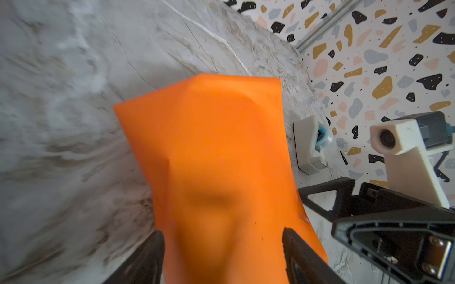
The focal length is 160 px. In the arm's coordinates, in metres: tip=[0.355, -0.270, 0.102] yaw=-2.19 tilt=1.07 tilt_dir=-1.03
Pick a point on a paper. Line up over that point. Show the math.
Paper: pixel (209, 147)
Going straight down, the gripper lands at: (213, 237)
Offset right in the image ≈ -0.009 m
Offset up in the image ≈ 0.056 m
Image right, in the arm's axes = (cos(yaw), sin(yaw)) = (cos(-2.19), sin(-2.19)) = (-0.580, -0.814)
Image up, in the arm's axes = (-sin(yaw), cos(yaw)) = (0.814, -0.580)
Move = offset right × image right + offset up × image up = -0.009 × (-0.580, -0.814) + 0.056 × (0.814, -0.580) = (0.051, -0.025) m
Goal = tip + move = (0.355, -0.270) + (0.051, -0.025) = (0.406, -0.295) m
Distance to move = √(0.051² + (-0.025)²) = 0.057 m
Lined up already (within 0.02 m)? 0.057 ≥ 0.02, so no
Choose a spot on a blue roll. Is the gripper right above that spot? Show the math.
Blue roll: pixel (325, 136)
Going straight down, the gripper lands at: (213, 237)
Offset right in the image ≈ 0.273 m
Offset up in the image ≈ 0.169 m
Image right, in the arm's axes = (cos(yaw), sin(yaw)) = (cos(-2.19), sin(-2.19)) = (-0.580, -0.814)
Image up, in the arm's axes = (-sin(yaw), cos(yaw)) = (0.814, -0.580)
Move = offset right × image right + offset up × image up = 0.273 × (-0.580, -0.814) + 0.169 × (0.814, -0.580) = (-0.021, -0.320) m
Goal = tip + move = (0.355, -0.270) + (-0.021, -0.320) = (0.334, -0.590) m
Distance to move = √((-0.021)² + (-0.320)²) = 0.321 m
Lined up (within 0.02 m)? 0.321 ≥ 0.02, so no
